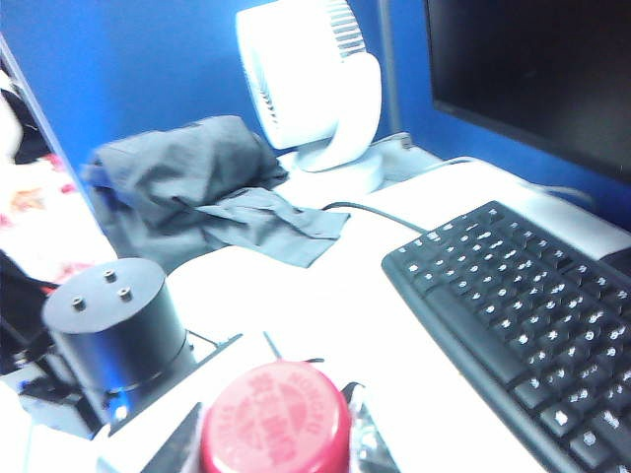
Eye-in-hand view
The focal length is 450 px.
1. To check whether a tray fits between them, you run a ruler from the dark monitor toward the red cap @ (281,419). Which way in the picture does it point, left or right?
Left
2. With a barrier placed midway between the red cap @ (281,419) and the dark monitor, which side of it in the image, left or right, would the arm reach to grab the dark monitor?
Right
